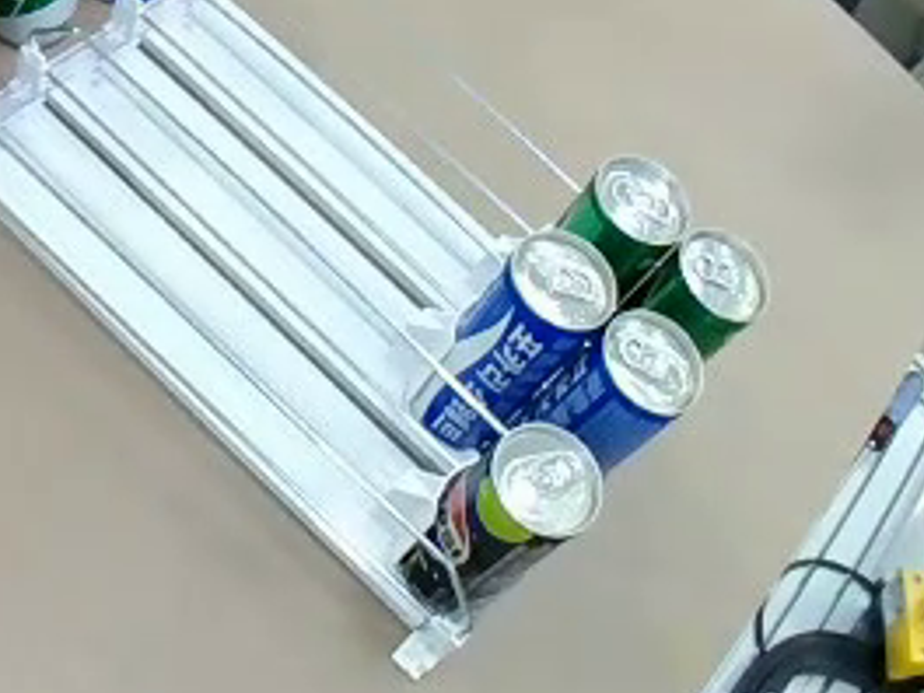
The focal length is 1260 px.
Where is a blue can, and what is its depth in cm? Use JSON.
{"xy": [631, 383], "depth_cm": 54.1}
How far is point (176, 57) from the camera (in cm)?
71.5
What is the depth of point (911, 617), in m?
0.829
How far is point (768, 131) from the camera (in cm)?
84.9
